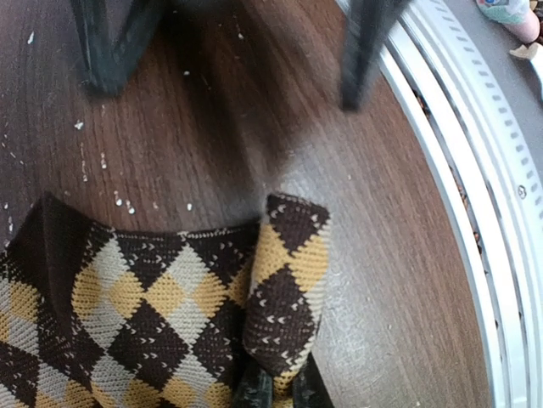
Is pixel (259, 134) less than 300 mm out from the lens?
yes
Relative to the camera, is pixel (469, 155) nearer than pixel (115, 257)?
no
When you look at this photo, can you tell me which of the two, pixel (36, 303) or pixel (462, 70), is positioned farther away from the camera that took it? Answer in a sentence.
From the camera's viewpoint, the farther of pixel (36, 303) and pixel (462, 70) is pixel (462, 70).
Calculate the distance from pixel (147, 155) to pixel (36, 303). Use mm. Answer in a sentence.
Measured point to point, pixel (147, 155) and pixel (36, 303) are 74 mm apart.
